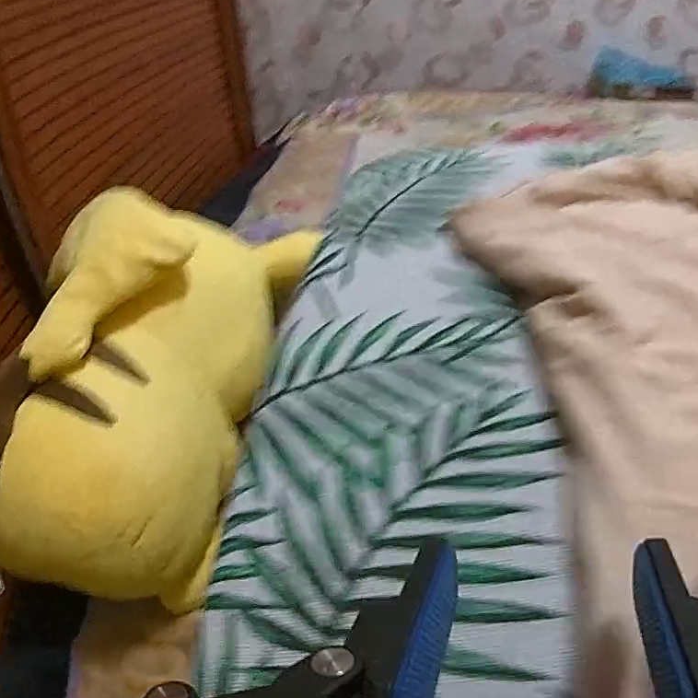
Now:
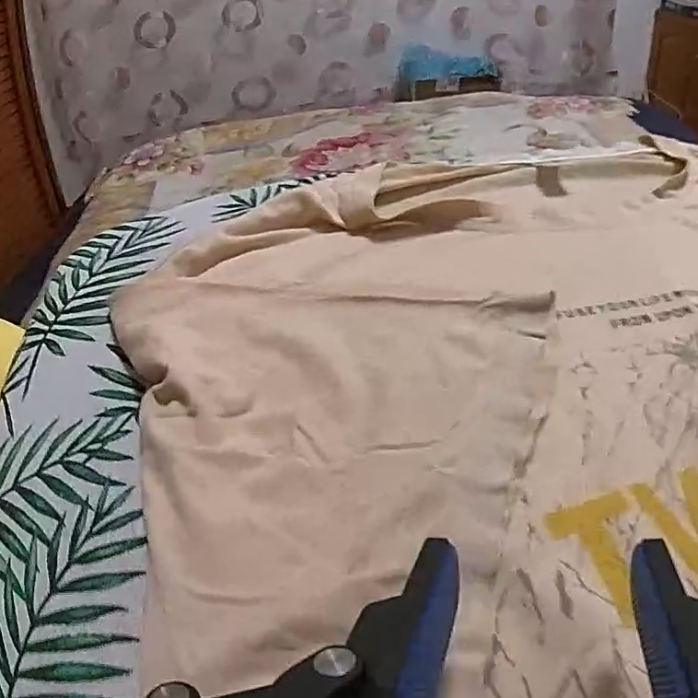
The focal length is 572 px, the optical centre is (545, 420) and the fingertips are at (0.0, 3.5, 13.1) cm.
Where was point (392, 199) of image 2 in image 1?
out of view
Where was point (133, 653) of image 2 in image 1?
[553, 557]
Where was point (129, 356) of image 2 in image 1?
[497, 268]
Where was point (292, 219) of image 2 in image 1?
[634, 182]
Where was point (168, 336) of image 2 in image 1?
[561, 255]
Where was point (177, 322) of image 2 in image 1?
[563, 245]
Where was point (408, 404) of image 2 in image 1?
out of view
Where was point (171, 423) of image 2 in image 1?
[589, 334]
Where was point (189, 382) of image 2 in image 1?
[606, 300]
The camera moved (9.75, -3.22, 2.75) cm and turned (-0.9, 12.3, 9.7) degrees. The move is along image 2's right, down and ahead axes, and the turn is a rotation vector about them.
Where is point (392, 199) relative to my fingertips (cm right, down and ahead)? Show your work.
Match in image 1: out of view, so can't triangulate
Estimated depth ~ 29.0 cm
Right of the camera ~ -8.4 cm
Down from the camera ~ -12.2 cm
From the fingertips = (right, down, depth) - fingertips = (-8.4, -12.2, 29.0) - (0.0, 3.5, 13.1) = (-8.4, -15.7, 15.9) cm
Between the fingers? no
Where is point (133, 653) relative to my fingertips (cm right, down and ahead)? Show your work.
Match in image 1: (553, 557)
Lens distortion: too large to triangulate
Estimated depth ~ 12.6 cm
Right of the camera ~ -12.2 cm
Down from the camera ~ 6.9 cm
From the fingertips = (right, down, depth) - fingertips = (-12.2, 6.9, 12.6) - (0.0, 3.5, 13.1) = (-12.2, 3.4, -0.5) cm
Between the fingers? no
